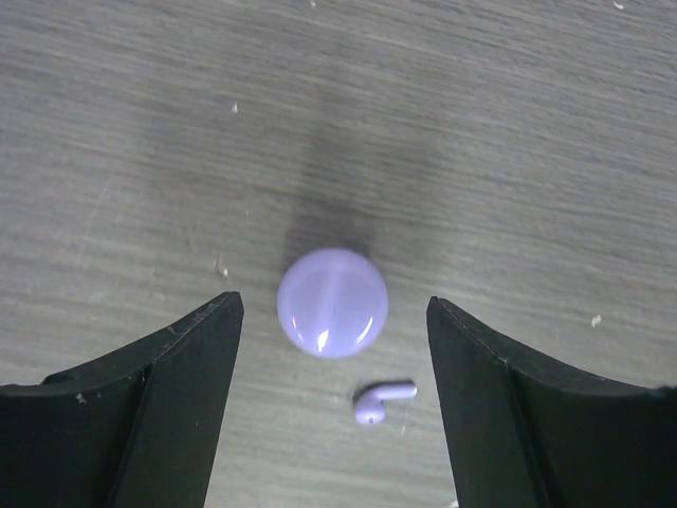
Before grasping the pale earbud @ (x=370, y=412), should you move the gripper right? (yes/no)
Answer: yes
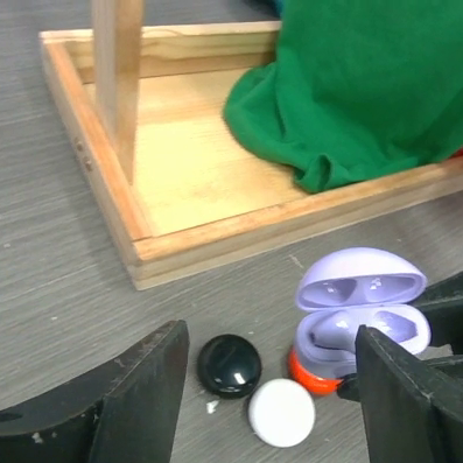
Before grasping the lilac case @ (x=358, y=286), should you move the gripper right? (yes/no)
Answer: yes
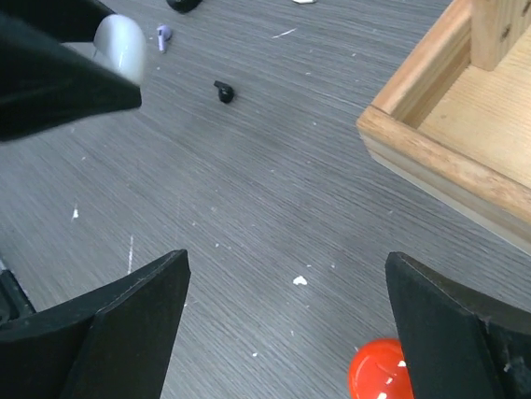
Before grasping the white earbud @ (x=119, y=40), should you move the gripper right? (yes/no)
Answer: no
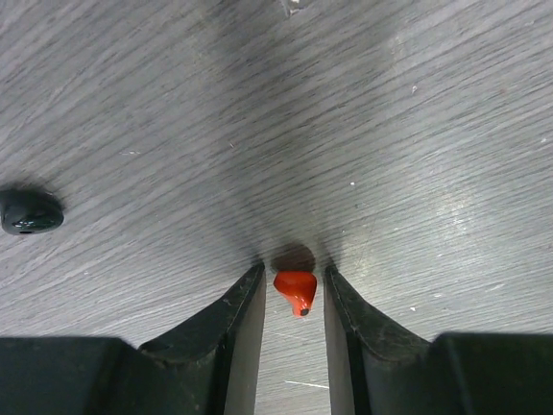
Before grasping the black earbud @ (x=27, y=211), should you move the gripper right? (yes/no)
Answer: no
